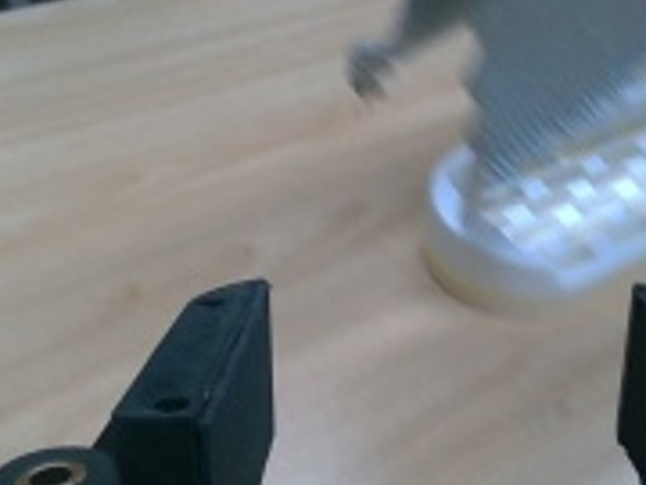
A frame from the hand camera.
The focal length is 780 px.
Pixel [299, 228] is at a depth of 294mm.
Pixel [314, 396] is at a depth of 234mm.
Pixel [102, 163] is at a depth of 326mm.
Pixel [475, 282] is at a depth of 255mm.
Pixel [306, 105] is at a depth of 361mm.
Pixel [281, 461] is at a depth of 217mm.
